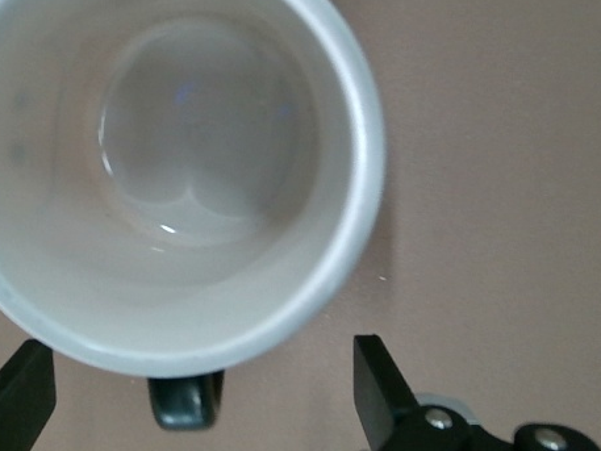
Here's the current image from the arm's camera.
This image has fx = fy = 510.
- If we want the gripper closer to the mug, do we nudge it right or left? Answer in JSON.
- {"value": "left"}
- vertically in the picture, does the black handle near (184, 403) go down or up to reach the mug? Answer in JSON.
- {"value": "up"}
- If the gripper moves 2.2 cm straight forward, do its fingertips overshoot the position level with the mug? Answer in JSON.
- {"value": false}
- If the camera stays put, does the black handle need to go right or left to end up horizontally centred? Answer in JSON.
- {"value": "right"}
